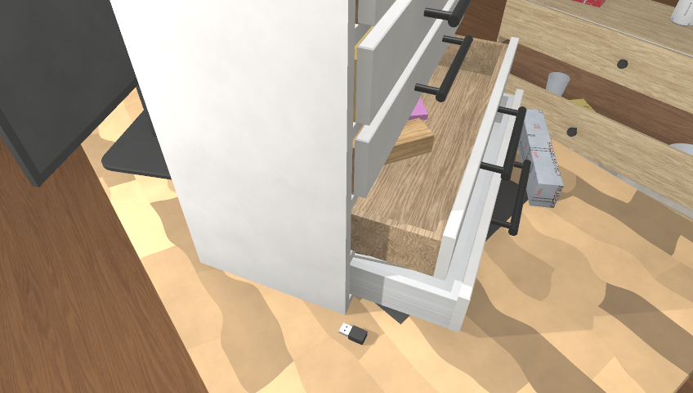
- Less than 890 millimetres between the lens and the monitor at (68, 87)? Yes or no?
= yes
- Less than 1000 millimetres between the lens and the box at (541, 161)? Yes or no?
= yes
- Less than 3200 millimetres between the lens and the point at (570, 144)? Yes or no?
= yes
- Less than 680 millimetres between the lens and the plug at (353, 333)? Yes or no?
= yes
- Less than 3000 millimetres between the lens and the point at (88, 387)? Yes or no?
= yes
